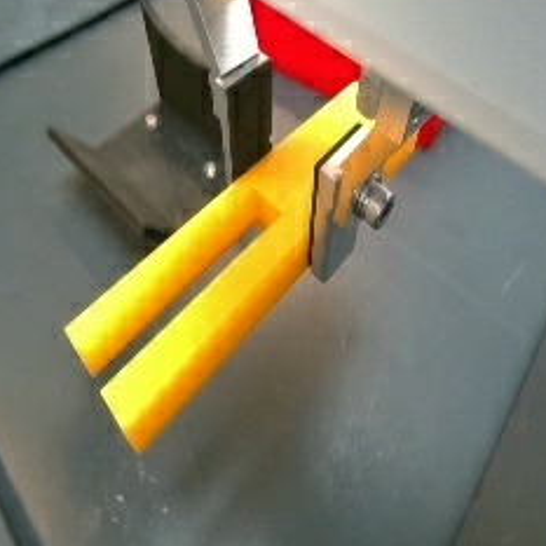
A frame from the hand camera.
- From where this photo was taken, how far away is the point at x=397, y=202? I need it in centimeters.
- 28.1 cm
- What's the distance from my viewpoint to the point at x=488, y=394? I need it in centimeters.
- 20.7 cm
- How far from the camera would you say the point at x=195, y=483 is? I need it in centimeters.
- 18.6 cm
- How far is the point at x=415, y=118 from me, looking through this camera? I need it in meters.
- 0.107 m
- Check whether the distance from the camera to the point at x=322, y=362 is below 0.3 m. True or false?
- True
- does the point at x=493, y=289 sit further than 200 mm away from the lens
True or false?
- True
